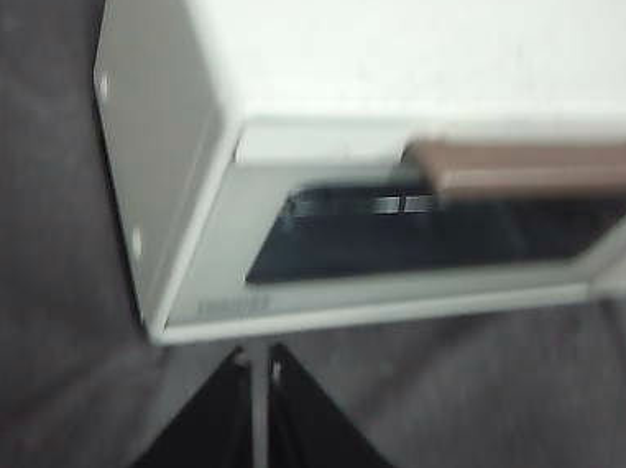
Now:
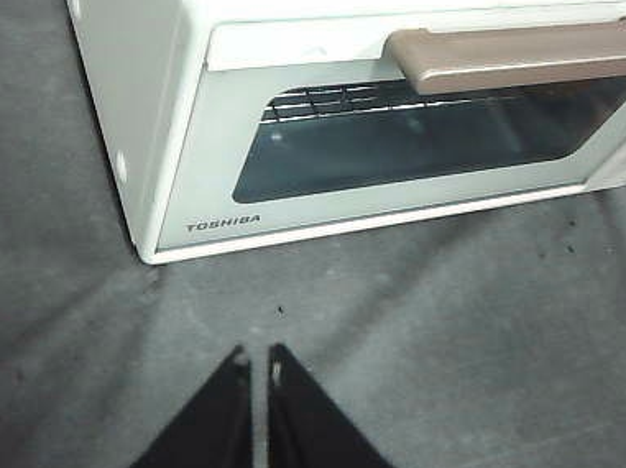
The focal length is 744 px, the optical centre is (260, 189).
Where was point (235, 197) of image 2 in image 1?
[248, 282]
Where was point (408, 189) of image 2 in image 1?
[416, 283]
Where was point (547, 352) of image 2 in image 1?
[550, 456]
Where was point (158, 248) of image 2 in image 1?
[167, 325]
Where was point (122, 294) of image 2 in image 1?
[126, 370]
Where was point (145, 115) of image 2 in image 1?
[166, 195]
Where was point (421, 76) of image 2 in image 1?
[440, 179]
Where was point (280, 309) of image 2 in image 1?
hidden
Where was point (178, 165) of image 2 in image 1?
[195, 244]
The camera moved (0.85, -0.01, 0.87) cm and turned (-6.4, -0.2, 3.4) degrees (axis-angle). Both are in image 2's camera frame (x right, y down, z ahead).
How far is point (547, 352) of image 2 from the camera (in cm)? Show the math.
In image 1: (550, 456)
Lens distortion: small
Without the rotation = (550, 456) rotated by (6.4, 0.2, -3.4) degrees = (556, 349)
Parallax in x = 556 − 547 = 9 px, too small to triangulate
Estimated depth ≈ 45.5 cm
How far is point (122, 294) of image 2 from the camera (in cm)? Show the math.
In image 1: (126, 370)
Lens distortion: small
Without the rotation = (126, 370) rotated by (6.4, 0.2, -3.4) degrees = (140, 291)
Parallax in x = 140 − 122 = 18 px
Pixels from centre = 140 − 260 = -120 px
Depth = (focal length × move right − pixels from centre × move ahead) / parallax = (744 × 0.85 − (-120) × 0.87) / 18 = (632.4 − (-104.4)) / 18 = 736.8 / 18 = 40.9 cm
